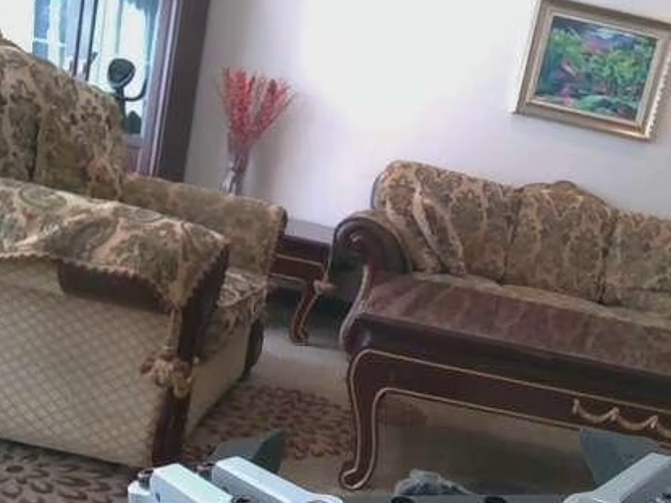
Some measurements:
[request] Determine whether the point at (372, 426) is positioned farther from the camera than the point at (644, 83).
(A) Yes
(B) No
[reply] (B) No
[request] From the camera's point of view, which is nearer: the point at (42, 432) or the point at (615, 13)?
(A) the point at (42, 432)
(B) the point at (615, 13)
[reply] (A) the point at (42, 432)
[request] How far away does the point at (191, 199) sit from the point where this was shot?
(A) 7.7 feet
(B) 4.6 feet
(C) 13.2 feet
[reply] (A) 7.7 feet
